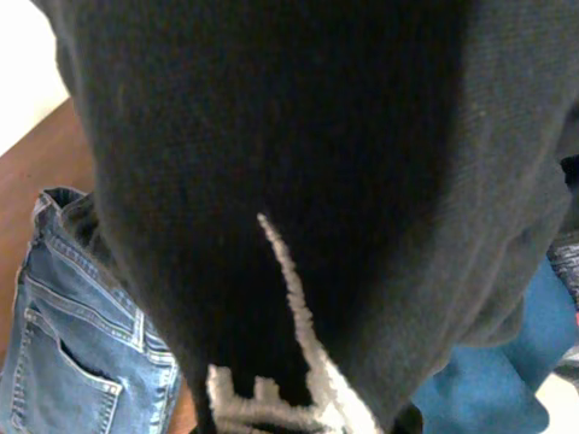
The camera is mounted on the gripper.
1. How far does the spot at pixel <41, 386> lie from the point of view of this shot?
about 16.2 in
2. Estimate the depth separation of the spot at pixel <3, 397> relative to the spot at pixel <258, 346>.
about 14.7 in
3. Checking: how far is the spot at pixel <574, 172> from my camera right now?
about 7.2 in
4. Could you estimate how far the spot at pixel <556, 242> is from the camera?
about 7.6 in
